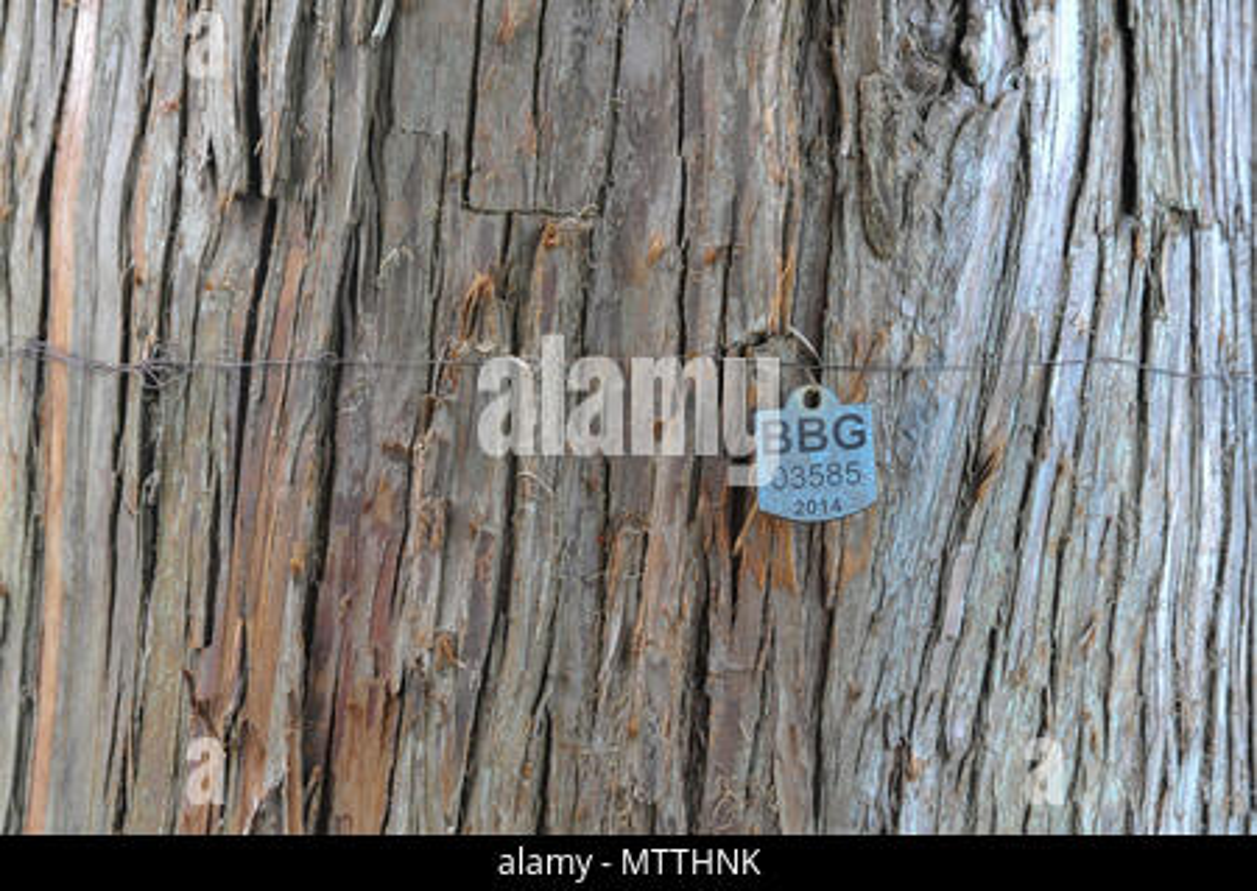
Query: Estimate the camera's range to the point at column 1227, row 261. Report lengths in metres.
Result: 0.605 metres, roughly.
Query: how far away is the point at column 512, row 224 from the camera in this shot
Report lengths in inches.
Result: The camera is 22.3 inches from the point at column 512, row 224.
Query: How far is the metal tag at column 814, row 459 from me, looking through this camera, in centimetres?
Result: Around 56.0 centimetres.
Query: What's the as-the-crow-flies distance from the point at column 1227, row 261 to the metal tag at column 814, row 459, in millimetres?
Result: That's roughly 164 millimetres.
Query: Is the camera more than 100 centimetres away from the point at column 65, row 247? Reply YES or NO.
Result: NO
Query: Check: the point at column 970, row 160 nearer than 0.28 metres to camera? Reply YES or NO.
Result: NO
